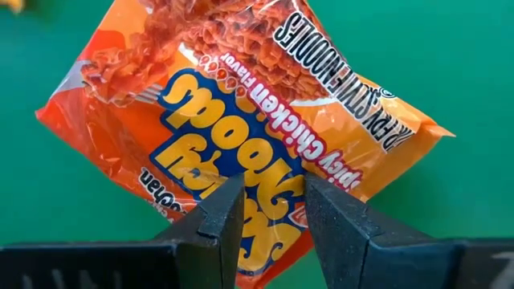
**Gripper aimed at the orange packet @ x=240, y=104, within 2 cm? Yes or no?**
no

